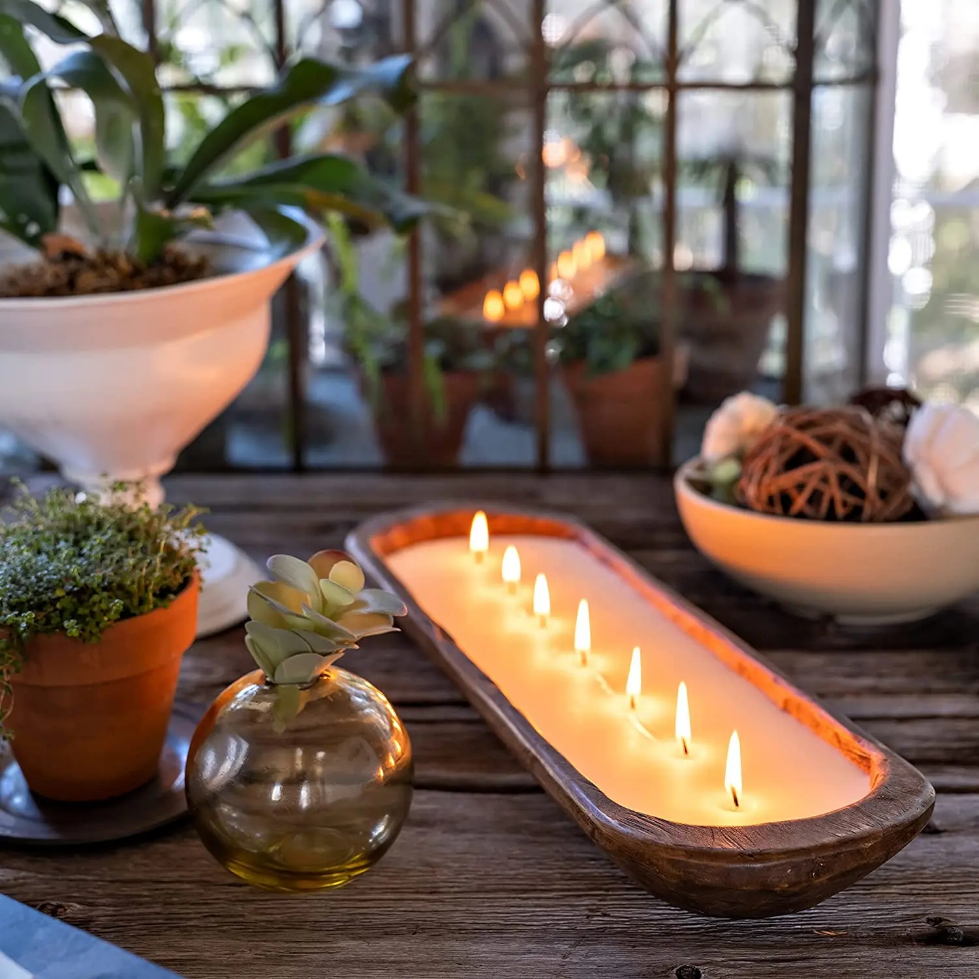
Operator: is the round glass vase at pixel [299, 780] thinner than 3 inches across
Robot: no
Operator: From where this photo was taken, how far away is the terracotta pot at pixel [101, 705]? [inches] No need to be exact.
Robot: 38
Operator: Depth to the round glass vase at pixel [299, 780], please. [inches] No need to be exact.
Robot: 35
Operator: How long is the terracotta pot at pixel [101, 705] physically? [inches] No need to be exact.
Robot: 5
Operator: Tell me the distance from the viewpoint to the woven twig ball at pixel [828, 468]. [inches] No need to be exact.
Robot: 46
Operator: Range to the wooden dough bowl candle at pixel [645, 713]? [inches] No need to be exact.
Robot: 40
